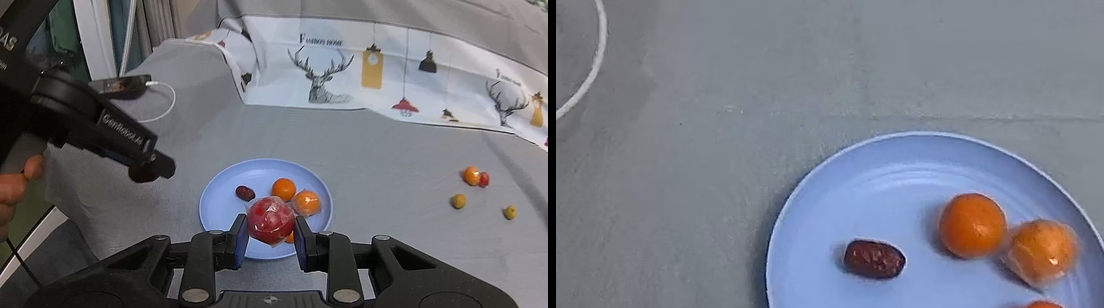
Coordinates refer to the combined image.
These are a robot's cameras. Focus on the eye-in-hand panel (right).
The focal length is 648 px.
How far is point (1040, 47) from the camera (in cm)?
48.5
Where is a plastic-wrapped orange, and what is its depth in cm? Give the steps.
Location: (1041, 251)
Opposite edges: (1007, 243), (1075, 263)
Apparent span = √((1075 − 1007)² + (263 − 243)²) = 71 px
Real span ≈ 4.0 cm
Distance = focal length × real span / apparent span = 648 × 4.0 / 71 = 36.5 cm
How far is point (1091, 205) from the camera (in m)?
0.406
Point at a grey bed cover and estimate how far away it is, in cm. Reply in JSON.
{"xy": [629, 276], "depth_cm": 28.9}
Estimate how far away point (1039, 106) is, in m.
0.452
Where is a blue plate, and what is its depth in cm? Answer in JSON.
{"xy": [802, 224], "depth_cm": 35.3}
